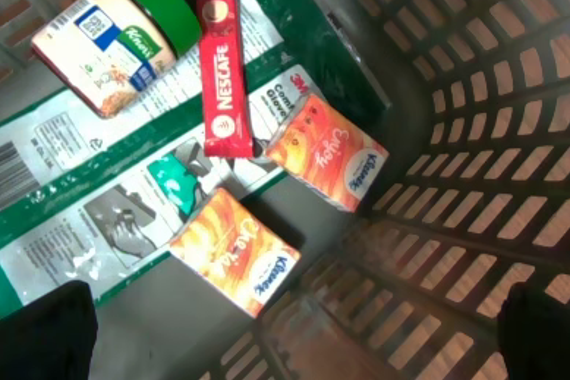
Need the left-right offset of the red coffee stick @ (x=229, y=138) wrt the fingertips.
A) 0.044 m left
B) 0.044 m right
A)
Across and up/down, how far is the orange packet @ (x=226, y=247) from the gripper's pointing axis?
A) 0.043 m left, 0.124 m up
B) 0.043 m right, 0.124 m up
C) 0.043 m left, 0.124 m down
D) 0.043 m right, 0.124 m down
C)
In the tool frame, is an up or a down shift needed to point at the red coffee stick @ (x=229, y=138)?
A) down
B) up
A)
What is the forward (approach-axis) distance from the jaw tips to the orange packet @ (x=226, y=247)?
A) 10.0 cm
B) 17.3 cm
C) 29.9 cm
B)
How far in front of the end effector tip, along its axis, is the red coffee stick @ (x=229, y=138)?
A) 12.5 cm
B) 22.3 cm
B)
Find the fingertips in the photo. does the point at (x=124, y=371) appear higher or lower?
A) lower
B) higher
A)
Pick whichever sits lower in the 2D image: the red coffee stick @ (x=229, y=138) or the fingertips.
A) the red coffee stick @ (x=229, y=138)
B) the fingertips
B)
